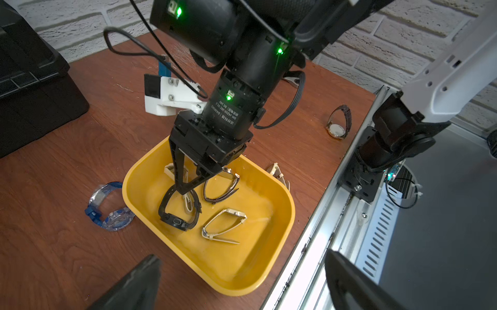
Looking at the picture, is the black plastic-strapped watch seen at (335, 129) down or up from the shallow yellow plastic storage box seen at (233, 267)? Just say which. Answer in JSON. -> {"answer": "up"}
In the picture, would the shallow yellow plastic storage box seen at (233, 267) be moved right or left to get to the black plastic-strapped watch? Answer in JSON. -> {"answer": "right"}
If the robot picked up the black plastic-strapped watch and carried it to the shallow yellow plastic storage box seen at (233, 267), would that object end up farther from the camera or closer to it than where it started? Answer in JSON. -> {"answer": "closer"}
